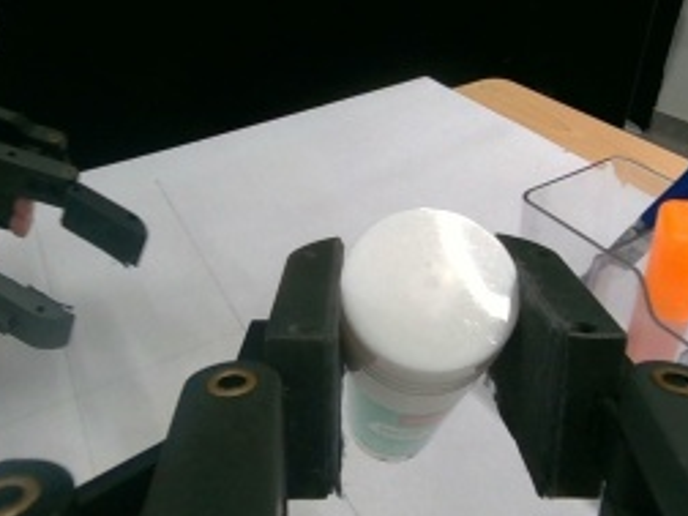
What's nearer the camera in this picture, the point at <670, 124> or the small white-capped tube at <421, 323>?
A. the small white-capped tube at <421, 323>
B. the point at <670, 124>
A
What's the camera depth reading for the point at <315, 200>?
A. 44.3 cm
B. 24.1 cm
A
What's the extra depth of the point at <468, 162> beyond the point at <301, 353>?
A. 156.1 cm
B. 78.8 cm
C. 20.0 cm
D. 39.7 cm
D
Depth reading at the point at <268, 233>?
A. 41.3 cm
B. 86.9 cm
A
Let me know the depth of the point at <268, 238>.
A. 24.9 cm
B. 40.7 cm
B
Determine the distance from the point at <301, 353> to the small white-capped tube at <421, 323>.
2.1 cm.
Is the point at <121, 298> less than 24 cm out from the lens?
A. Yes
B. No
B
